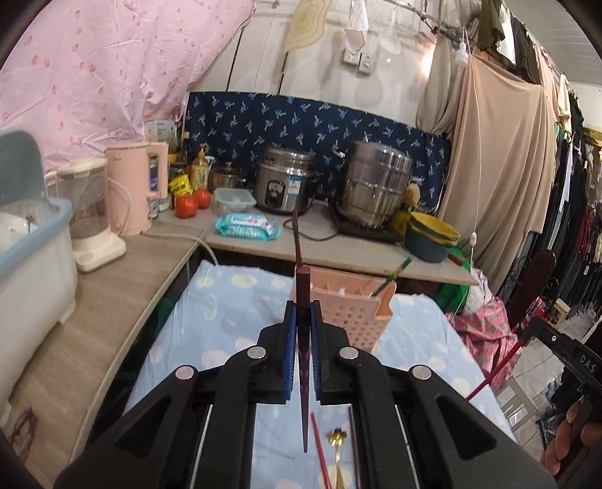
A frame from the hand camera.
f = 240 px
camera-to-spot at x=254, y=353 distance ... 0.07 m
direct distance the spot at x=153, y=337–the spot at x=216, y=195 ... 0.59 m
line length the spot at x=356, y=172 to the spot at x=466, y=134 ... 0.75 m
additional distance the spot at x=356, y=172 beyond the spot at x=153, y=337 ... 0.50 m
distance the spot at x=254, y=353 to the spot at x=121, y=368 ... 0.36 m
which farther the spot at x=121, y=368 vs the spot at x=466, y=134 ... the spot at x=466, y=134
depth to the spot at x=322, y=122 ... 1.04 m
